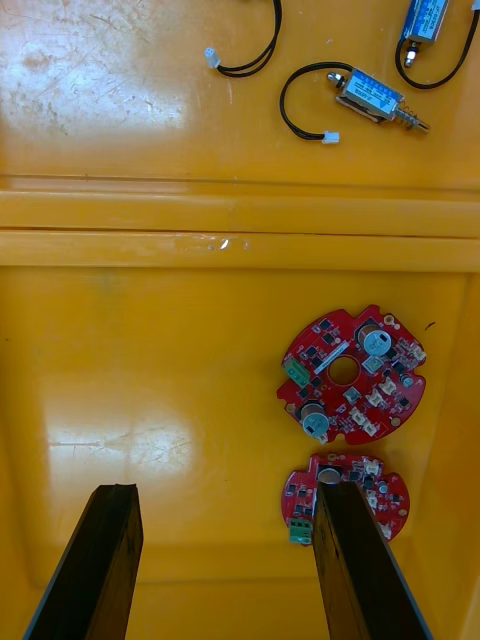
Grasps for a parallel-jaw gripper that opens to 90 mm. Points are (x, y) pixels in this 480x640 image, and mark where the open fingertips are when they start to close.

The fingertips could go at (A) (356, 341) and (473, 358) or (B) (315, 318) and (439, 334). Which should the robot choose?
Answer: B

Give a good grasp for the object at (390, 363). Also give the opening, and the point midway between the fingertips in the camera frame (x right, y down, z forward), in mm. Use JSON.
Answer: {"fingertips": [[346, 312], [424, 403]], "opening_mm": 89, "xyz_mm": [101, 32, 251]}

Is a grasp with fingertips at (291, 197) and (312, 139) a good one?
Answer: No

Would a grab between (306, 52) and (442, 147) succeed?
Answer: Yes

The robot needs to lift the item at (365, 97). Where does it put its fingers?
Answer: [[359, 137], [392, 70]]

